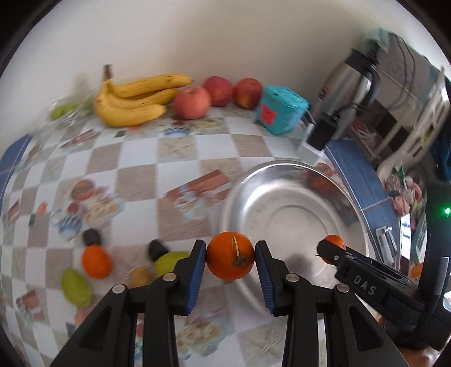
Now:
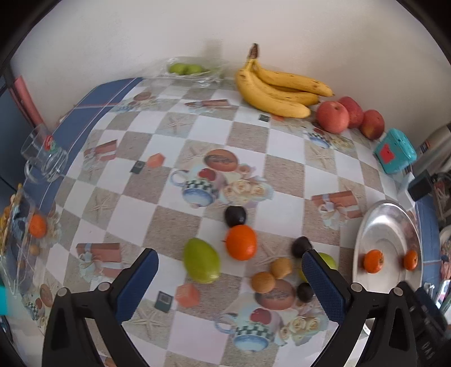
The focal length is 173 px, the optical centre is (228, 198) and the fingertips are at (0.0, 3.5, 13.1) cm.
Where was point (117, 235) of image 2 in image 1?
[32, 283]
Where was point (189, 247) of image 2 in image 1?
[63, 279]
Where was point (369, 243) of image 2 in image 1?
[260, 218]
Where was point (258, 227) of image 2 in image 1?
[116, 242]
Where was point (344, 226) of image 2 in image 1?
[215, 211]
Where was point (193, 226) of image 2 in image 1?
[69, 258]
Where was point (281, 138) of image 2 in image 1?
[133, 147]
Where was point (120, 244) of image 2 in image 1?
[35, 290]
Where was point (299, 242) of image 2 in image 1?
[151, 246]
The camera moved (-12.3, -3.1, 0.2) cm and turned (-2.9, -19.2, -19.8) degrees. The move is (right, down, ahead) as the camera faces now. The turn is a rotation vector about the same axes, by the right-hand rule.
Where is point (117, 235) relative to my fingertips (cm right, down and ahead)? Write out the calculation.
Match in image 1: (32, 283)
Lens distortion: large, but it has little effect on this depth
Corrected for the turn = (32, 283) rotated by (2.9, 19.2, 19.8) degrees = (121, 209)
Disparity in y = 209 - 235 = -26 px
Pixels from centre = 209 - 198 = 11 px
Depth = (focal length * move down - pixels from centre * move ahead) / disparity = (173 * (-3.1) - 11 * 0.2) / (-26) = (-536.3 - 2.2) / (-26) = -538.5 / (-26) = 20.7 cm
Right of the camera ~ -15.8 cm
Down from the camera ~ 5.2 cm
Offset = (right, down, depth) - fingertips = (-15.8, 5.2, 20.7) - (0.0, 3.5, 13.1) = (-15.8, 1.7, 7.6) cm
Between the fingers? no
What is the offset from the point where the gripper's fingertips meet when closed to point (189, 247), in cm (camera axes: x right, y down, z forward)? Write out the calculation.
Match in image 1: (63, 279)
Lens distortion: too large to triangulate
Estimated depth ~ 17.6 cm
Right of the camera ~ -4.1 cm
Down from the camera ~ 5.1 cm
Offset = (right, down, depth) - fingertips = (-4.1, 5.1, 17.6) - (0.0, 3.5, 13.1) = (-4.1, 1.6, 4.5) cm
Between the fingers? no
